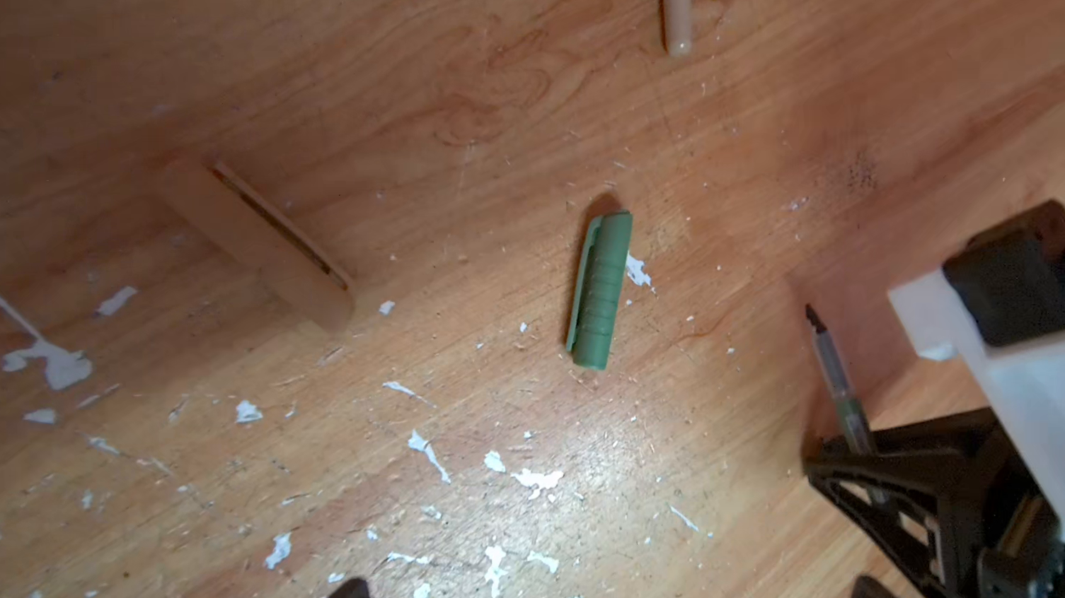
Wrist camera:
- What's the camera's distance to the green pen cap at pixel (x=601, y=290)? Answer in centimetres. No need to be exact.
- Somewhere near 18 centimetres.
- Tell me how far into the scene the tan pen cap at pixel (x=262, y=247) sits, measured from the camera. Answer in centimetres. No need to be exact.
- The tan pen cap at pixel (x=262, y=247) sits about 14 centimetres away.
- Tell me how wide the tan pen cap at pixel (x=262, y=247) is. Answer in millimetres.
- That'd be about 18 millimetres.
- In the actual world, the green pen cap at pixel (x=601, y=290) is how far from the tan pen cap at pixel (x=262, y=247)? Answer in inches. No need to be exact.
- Approximately 4 inches.
